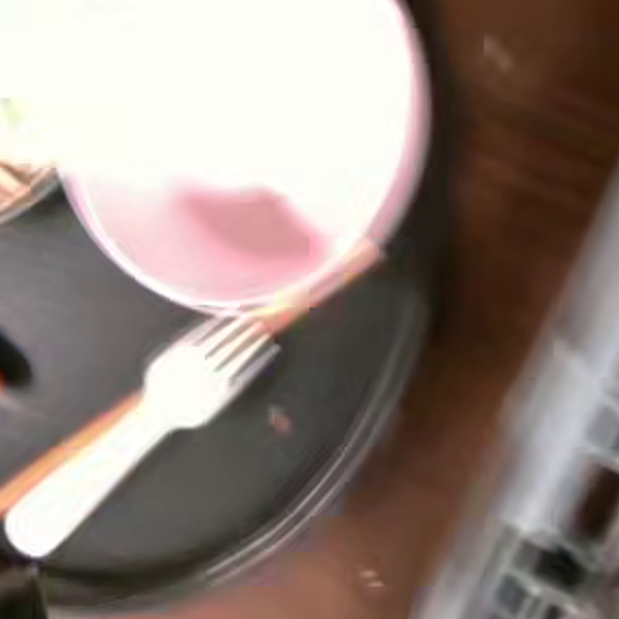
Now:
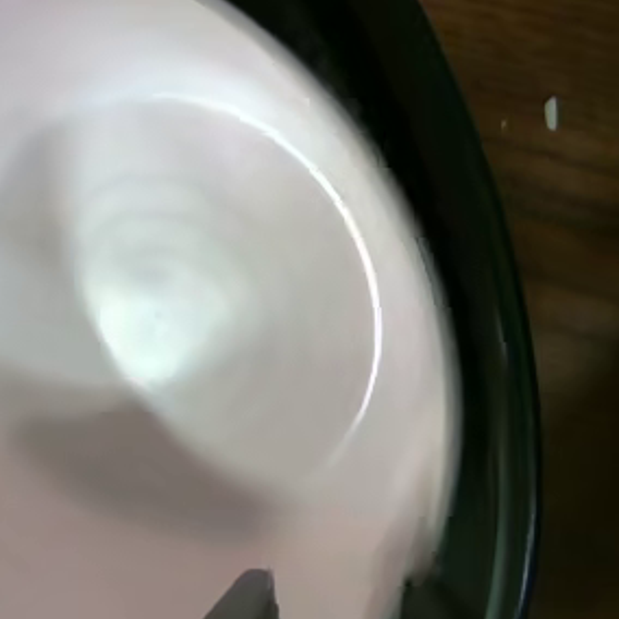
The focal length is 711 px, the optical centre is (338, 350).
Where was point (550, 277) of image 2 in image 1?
[480, 146]
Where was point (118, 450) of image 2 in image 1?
[220, 207]
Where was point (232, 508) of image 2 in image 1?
[275, 251]
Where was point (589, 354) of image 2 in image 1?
[496, 195]
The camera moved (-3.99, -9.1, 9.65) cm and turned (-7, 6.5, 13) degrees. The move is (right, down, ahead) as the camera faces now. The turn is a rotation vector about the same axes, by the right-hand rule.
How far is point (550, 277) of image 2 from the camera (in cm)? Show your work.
Same point in image 1: (480, 146)
Lens distortion: small
Without the rotation = (480, 146) rotated by (7, -6.5, -13) degrees = (342, 33)
Shift in y = 33 - 277 = -244 px
Pixels from centre = 33 - 350 = -317 px
Depth = (focal length · move down - pixels from centre · move ahead) / shift = (711 · (-9.1) - (-317) · 9.65) / (-244) = (-6470.1 - (-3059.05)) / (-244) = -3411.05 / (-244) = 14.0 cm
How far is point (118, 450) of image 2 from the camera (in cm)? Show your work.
Same point in image 1: (220, 207)
Lens distortion: small
Without the rotation = (220, 207) rotated by (7, -6.5, -13) degrees = (89, 151)
Shift in y = 151 - 450 = -299 px
Pixels from centre = 151 - 350 = -199 px
Depth = (focal length · move down - pixels from centre · move ahead) / shift = (711 · (-9.1) - (-199) · 9.65) / (-299) = (-6470.1 - (-1920.35)) / (-299) = -4549.75 / (-299) = 15.2 cm
